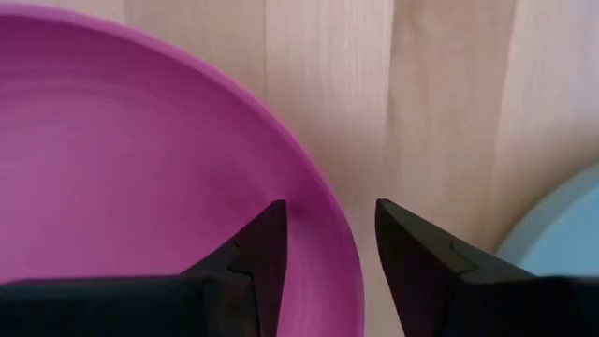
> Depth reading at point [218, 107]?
About 10.8 cm.
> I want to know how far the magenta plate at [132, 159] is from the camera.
About 11.1 cm.
